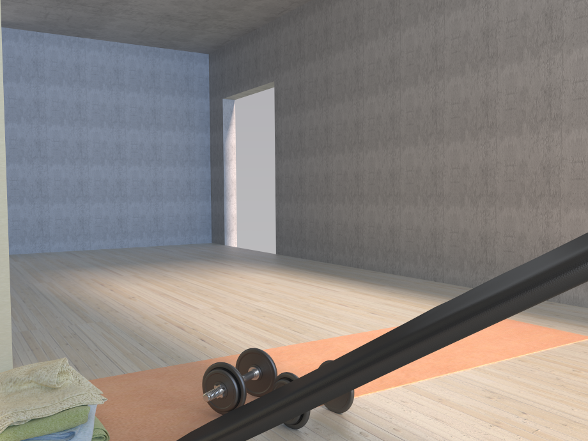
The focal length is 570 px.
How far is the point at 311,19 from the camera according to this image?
6014 mm

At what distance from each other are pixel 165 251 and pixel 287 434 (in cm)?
572

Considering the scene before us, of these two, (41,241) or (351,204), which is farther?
(41,241)

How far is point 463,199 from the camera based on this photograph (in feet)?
14.3

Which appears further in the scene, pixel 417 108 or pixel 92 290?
pixel 417 108

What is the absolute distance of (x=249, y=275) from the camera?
505 cm

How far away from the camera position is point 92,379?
7.40ft

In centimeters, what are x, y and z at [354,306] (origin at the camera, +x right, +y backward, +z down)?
(39, -366, 55)

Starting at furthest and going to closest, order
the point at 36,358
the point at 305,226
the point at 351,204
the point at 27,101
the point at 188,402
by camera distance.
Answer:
1. the point at 27,101
2. the point at 305,226
3. the point at 351,204
4. the point at 36,358
5. the point at 188,402

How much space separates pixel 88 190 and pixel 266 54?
2.93m

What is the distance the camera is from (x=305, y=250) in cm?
627

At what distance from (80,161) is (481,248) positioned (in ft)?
17.5

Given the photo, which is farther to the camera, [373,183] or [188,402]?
[373,183]

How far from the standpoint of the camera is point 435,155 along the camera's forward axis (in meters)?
4.59

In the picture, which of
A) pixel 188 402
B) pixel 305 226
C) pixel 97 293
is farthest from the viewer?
pixel 305 226

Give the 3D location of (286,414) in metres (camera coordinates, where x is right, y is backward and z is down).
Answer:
(-0.01, -1.00, 0.34)

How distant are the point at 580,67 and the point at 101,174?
590 cm

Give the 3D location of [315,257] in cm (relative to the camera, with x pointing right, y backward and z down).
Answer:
(23, -610, 40)

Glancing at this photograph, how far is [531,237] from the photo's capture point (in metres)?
3.88

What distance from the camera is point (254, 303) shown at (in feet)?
12.4

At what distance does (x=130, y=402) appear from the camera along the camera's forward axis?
6.53 ft

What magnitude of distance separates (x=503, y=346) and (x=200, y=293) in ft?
7.34

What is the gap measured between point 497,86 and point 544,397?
2.64m
